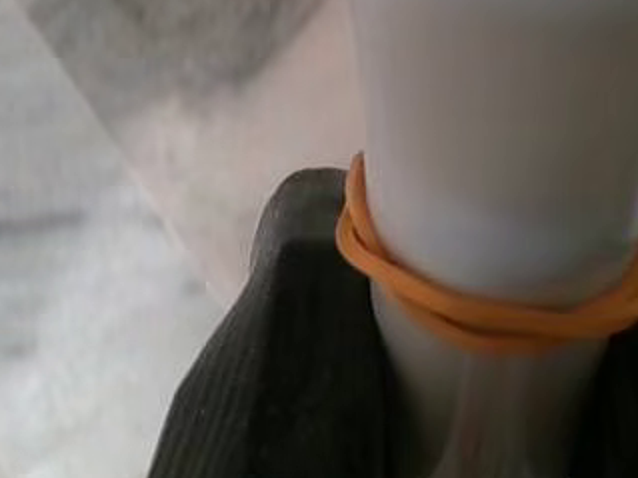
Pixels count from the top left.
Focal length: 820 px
point 327,89 depth from viewpoint:
26.5 inches
further back: the cream plastic handle at pixel 505,35 or point 79,461:
Point 79,461
point 153,219 or point 441,367 nearer camera:
Point 441,367
point 183,287 camera depth:
26.6 inches
